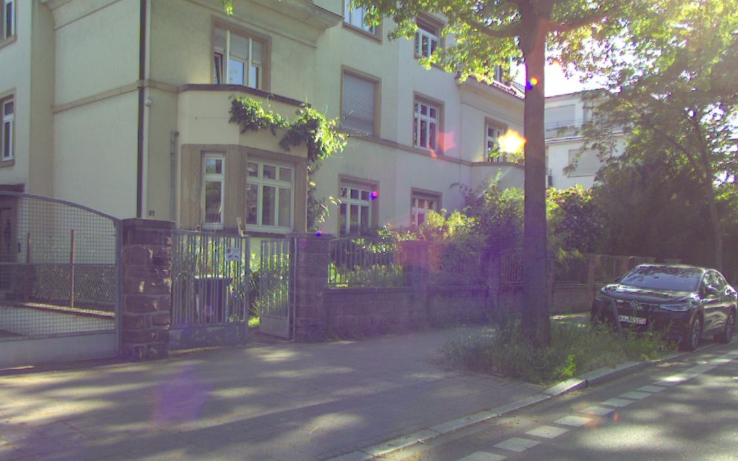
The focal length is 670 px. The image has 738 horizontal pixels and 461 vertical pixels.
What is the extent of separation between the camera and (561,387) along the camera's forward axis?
28.7 ft

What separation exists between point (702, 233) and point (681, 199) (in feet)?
11.4

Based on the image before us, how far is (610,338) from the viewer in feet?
41.4

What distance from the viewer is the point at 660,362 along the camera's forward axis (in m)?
11.9

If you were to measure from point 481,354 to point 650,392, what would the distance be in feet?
6.83

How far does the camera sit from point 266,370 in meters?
8.08

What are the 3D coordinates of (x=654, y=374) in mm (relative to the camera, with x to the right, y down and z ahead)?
(3987, 1992, 10287)

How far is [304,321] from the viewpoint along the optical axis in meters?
11.2

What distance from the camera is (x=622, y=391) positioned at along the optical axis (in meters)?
8.84

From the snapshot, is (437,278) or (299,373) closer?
(299,373)

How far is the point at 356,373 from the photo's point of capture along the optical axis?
27.2 feet

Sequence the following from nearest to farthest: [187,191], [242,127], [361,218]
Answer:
[187,191] → [242,127] → [361,218]

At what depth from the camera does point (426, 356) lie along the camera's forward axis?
394 inches

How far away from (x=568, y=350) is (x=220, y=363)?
5.14m

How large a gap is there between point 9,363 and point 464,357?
6.09 metres

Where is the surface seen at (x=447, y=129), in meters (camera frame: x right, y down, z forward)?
(2.71, -3.48, 25.20)

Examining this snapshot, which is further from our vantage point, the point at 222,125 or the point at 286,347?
the point at 222,125

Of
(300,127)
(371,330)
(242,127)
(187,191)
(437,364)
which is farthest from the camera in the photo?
(300,127)

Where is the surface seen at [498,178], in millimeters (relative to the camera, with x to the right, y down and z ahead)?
(4743, -1866, 26564)

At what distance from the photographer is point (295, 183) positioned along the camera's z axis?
55.2ft

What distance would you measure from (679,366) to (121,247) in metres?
8.70

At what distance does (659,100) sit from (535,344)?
37.9 feet
